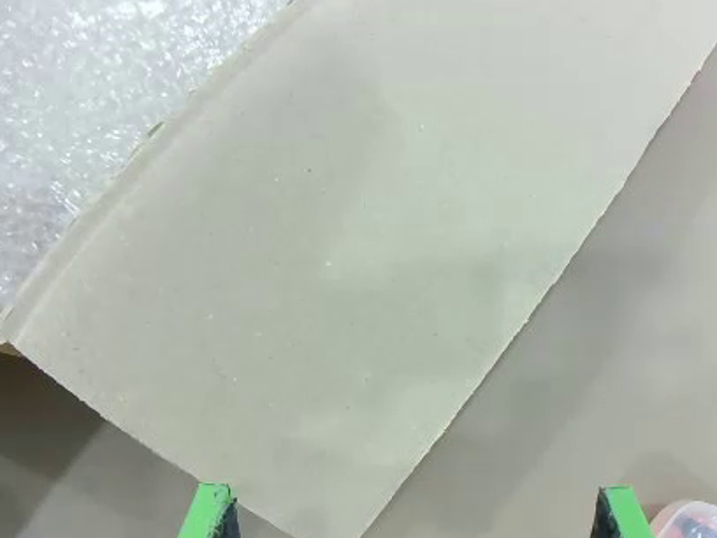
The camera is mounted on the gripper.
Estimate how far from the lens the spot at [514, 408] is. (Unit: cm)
about 24.9 centimeters
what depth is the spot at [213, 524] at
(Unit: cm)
about 11.3 centimeters
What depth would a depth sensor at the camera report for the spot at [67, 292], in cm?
about 14.6 centimeters
